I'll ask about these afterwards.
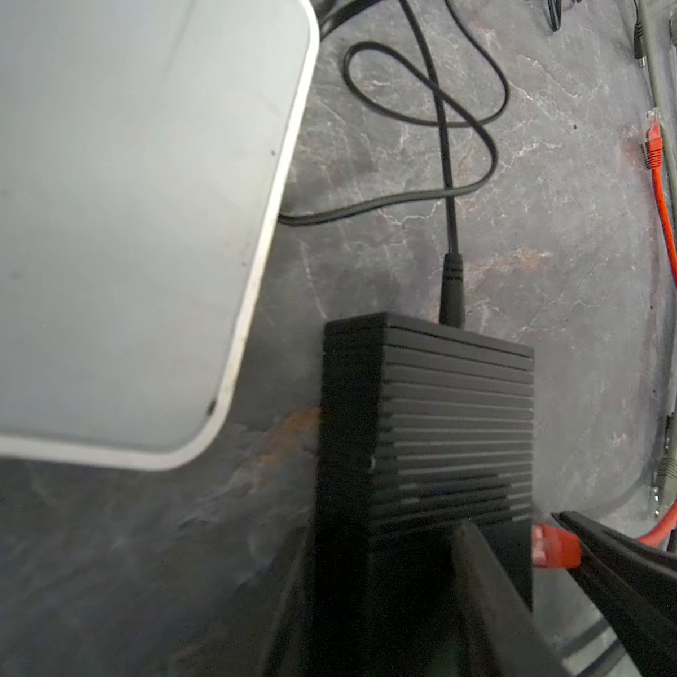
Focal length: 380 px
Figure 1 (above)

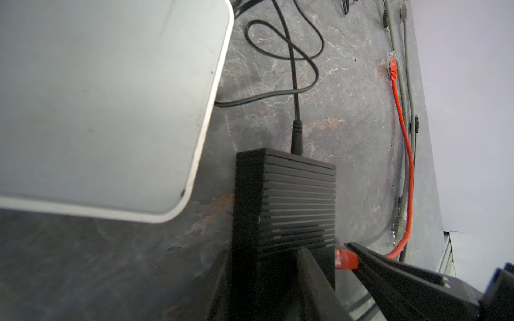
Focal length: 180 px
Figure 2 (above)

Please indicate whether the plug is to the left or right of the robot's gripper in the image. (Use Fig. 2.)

Right

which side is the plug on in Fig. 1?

Right

